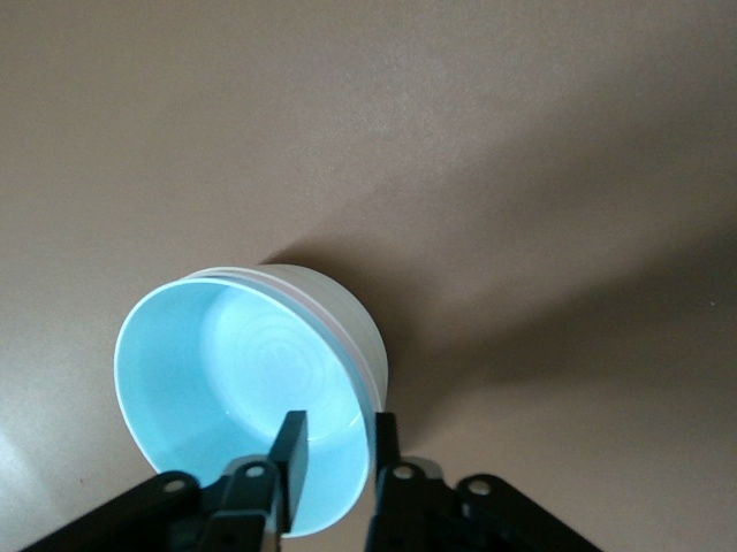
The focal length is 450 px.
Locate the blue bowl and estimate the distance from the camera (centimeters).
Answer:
(230,378), 22.5 centimeters

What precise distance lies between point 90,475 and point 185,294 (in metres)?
0.245

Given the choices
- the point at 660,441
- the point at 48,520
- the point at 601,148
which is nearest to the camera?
the point at 601,148

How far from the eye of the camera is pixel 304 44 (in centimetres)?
18.7

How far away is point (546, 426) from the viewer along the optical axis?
198mm

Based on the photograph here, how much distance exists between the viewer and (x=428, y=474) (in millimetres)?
126

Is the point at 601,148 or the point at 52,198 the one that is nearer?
the point at 601,148

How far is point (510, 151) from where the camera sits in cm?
17.1

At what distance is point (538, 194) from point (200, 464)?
18.8cm

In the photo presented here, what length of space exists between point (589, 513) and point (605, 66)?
190mm

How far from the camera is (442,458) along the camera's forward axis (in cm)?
22.2

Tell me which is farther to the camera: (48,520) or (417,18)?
(48,520)

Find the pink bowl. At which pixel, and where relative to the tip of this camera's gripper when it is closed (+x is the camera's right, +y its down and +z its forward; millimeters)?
(361,358), offset (7, -30, 0)

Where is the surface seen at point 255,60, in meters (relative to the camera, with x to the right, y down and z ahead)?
(-0.052, -0.097, 0.196)

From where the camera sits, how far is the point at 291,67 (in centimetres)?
19.1

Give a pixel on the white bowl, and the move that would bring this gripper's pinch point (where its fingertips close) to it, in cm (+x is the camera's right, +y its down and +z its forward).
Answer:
(337, 303), offset (-0.3, -4.9, 2.1)

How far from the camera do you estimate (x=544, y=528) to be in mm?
95

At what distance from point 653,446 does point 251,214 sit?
0.207 m

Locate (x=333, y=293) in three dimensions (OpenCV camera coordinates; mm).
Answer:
(-16, 7, 191)

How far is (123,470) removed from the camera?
31.8 centimetres
